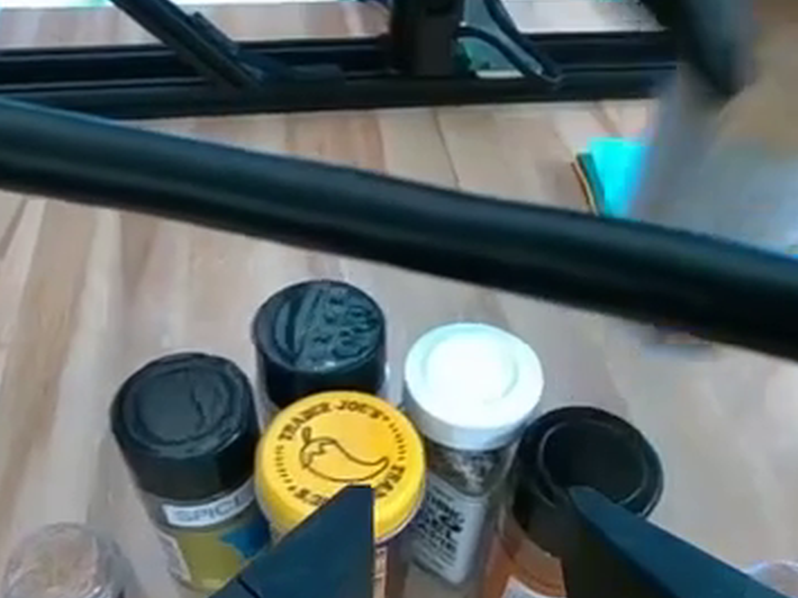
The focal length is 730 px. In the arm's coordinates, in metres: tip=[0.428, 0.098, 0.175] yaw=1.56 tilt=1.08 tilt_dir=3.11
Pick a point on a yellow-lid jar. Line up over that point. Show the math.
Yellow-lid jar: pixel (336, 468)
Where the gripper would land: below the image
Gap right in the image ~ -0.027 m
Gap up in the image ~ 0.062 m
Image right, in the arm's axes = (cos(yaw), sin(yaw)) = (cos(1.56), sin(1.56)) = (0.011, 1.000)
Image up, in the arm's axes = (-sin(yaw), cos(yaw)) = (-1.000, 0.011)
Move = gap right * image right + gap up * image up = -0.027 * (0.011, 1.000) + 0.062 * (-1.000, 0.011) = (-0.062, -0.026) m
Target = tip + move = (0.428, 0.098) + (-0.062, -0.026) = (0.366, 0.072) m
Length of the move = sqrt((-0.062)**2 + (-0.026)**2) = 0.067 m
Already lined up (within 0.02 m)? 0.067 >= 0.02, so no
